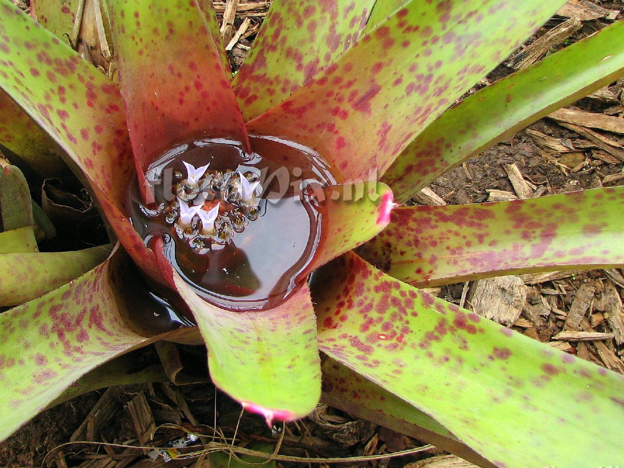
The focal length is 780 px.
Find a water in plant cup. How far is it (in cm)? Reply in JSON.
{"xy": [233, 218], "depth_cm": 37.6}
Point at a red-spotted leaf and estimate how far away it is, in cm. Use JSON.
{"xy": [449, 37], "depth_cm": 33.3}
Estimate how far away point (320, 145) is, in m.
0.373
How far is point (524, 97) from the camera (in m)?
0.376
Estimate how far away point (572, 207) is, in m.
0.349
